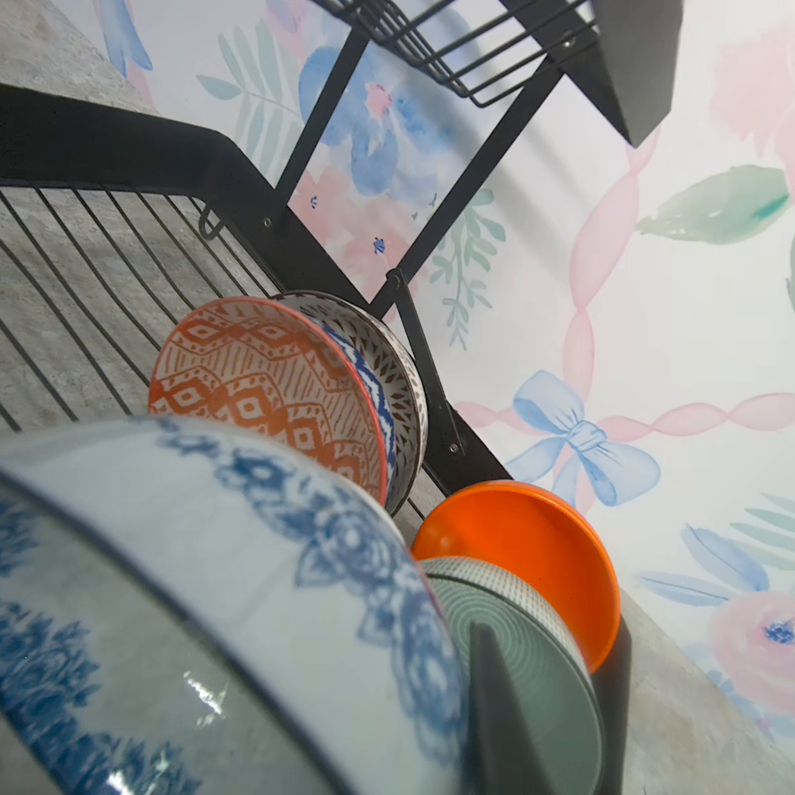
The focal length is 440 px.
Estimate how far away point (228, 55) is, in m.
0.36
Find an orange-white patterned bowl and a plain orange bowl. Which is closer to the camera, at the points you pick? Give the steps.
Orange-white patterned bowl: pixel (252, 368), depth: about 21.6 cm
Plain orange bowl: pixel (504, 523), depth: about 23.8 cm
Depths: 21.6 < 23.8
Closer to the camera: orange-white patterned bowl
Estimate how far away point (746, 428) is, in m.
0.35
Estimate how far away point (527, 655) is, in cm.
16.5
